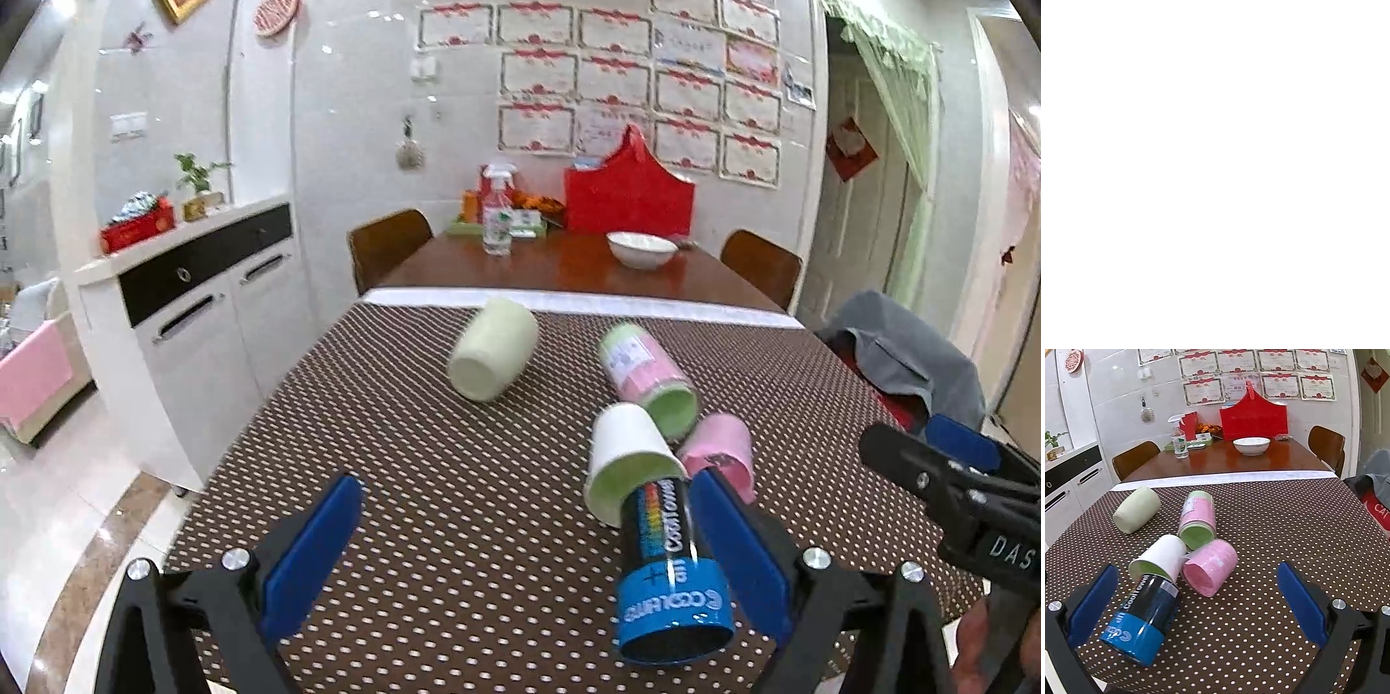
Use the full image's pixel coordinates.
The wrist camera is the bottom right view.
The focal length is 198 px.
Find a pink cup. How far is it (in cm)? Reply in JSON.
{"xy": [1210, 568], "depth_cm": 24.7}
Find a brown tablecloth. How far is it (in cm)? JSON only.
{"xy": [1273, 565], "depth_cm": 29.4}
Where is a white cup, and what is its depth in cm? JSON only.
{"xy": [1161, 558], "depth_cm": 26.6}
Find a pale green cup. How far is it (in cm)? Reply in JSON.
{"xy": [1136, 510], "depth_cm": 42.3}
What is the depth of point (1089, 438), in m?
1.536
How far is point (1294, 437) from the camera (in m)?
1.229
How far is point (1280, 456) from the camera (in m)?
0.758
